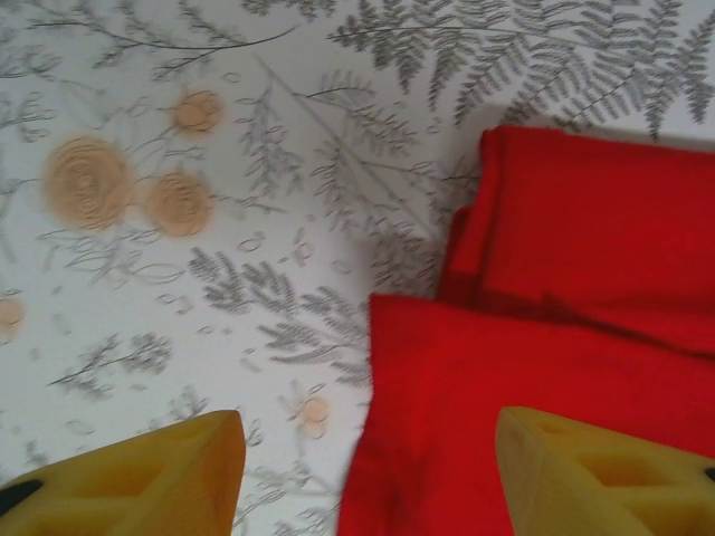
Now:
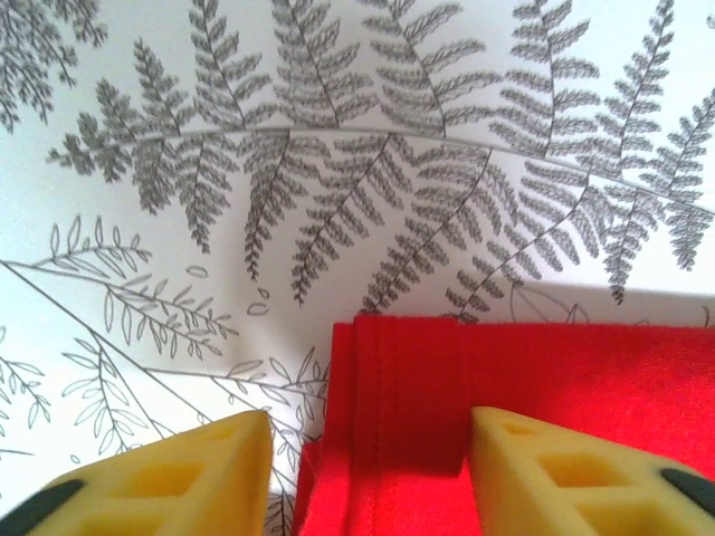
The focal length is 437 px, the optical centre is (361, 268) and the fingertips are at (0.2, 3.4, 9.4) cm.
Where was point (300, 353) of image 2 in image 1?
[455, 159]
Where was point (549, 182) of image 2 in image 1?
[609, 64]
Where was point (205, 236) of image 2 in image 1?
[407, 84]
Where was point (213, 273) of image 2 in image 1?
[409, 106]
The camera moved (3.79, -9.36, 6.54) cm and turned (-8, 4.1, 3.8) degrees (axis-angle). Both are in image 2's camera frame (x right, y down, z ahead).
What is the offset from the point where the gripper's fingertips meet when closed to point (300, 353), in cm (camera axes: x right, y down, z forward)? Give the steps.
Match in image 1: (455, 159)
Lens distortion: small
Corrected for the turn = (455, 159) rotated by (8, -4.1, -3.8) degrees = (417, 88)
Shift in y = 88 - 353 = -265 px
Pixels from centre = 88 - 268 = -180 px
Depth = (focal length · move down - pixels from centre · move ahead) / shift = (437 · (-9.36) - (-180) · 6.54) / (-265) = (-4090.32 - (-1177.2)) / (-265) = -2913.12 / (-265) = 11.0 cm
Right of the camera = (x - centre x) · depth / focal length = (300 - 361) · 11.0 / 437 = -1.5 cm
Down from the camera = (y - centre y) · depth / focal length = (353 - 268) · 11.0 / 437 = 2.1 cm
Offset = (right, down, depth) - fingertips = (-1.5, 2.1, 11.0) - (0.2, 3.4, 9.4) = (-1.7, -1.3, 1.6) cm
Between the fingers? no
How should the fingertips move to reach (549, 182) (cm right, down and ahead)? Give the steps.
Match in image 1: (609, 64)
Lens distortion: small
Corrected for the turn = (609, 64) rotated by (8, -4.1, -3.8) degrees = (571, -23)
Shift in y = -23 - 182 = -205 px
Pixels from centre = -23 - 268 = -291 px
Depth = (focal length · move down - pixels from centre · move ahead) / shift = (437 · (-9.36) - (-291) · 6.54) / (-205) = (-4090.32 - (-1903.14)) / (-205) = -2187.18 / (-205) = 10.7 cm
Right of the camera = (x - centre x) · depth / focal length = (549 - 361) · 10.7 / 437 = 4.6 cm
Down from the camera = (y - centre y) · depth / focal length = (182 - 268) · 10.7 / 437 = -2.1 cm
Offset = (right, down, depth) - fingertips = (4.6, -2.1, 10.7) - (0.2, 3.4, 9.4) = (4.4, -5.5, 1.3) cm
Between the fingers? no
